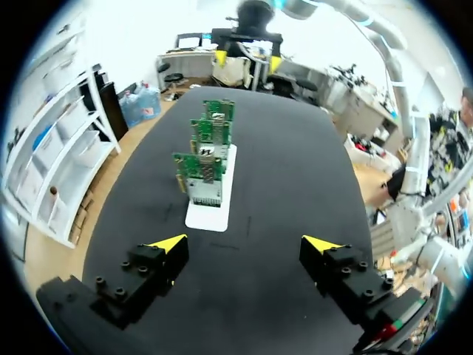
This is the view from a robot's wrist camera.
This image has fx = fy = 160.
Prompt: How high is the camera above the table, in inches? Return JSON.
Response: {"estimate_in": 11.2}

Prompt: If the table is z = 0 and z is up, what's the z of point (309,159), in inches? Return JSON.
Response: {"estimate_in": 0.0}

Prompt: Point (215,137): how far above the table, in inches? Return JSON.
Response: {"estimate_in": 4.7}

